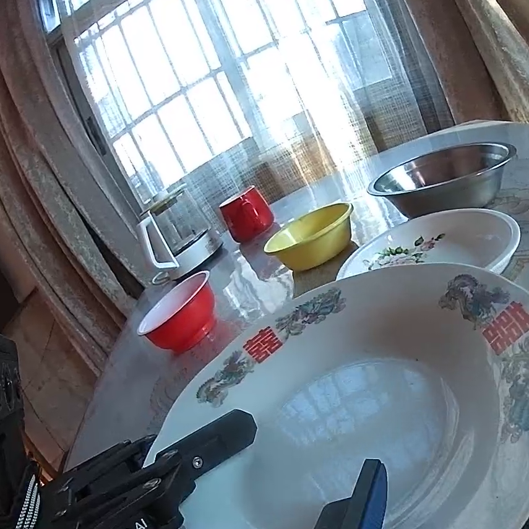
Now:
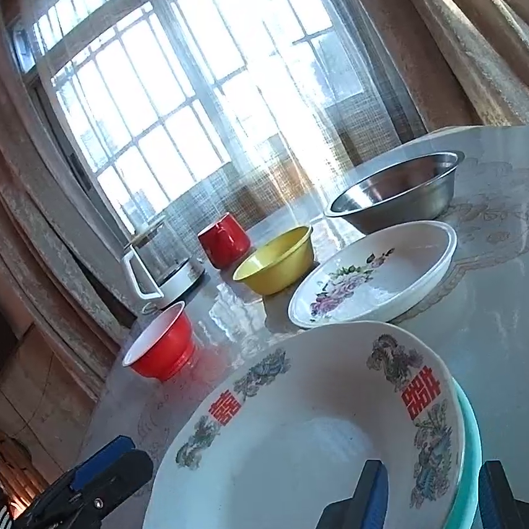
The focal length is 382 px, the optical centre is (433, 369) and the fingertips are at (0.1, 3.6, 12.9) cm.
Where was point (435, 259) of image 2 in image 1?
[500, 248]
